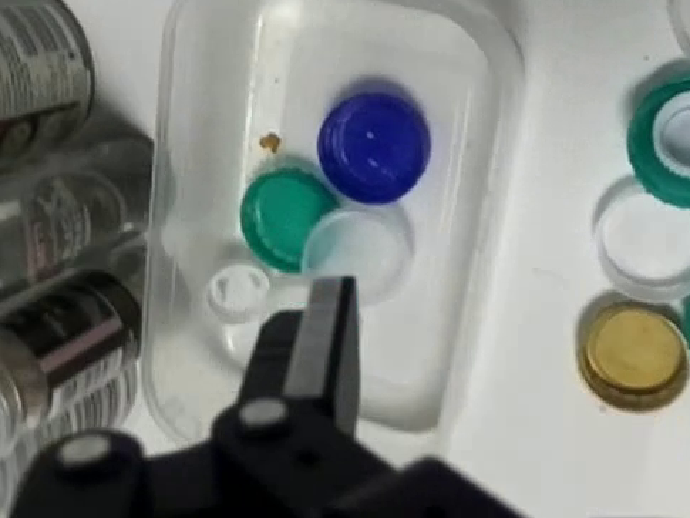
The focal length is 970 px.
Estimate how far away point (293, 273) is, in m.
0.38
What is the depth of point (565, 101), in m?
0.33
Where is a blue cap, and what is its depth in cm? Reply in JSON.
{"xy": [374, 144], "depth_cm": 34.8}
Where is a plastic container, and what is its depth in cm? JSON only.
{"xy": [182, 70], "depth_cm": 37.5}
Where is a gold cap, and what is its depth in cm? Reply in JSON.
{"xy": [635, 353], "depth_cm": 34.3}
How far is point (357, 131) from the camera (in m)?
0.35
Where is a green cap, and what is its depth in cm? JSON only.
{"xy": [286, 217], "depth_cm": 36.5}
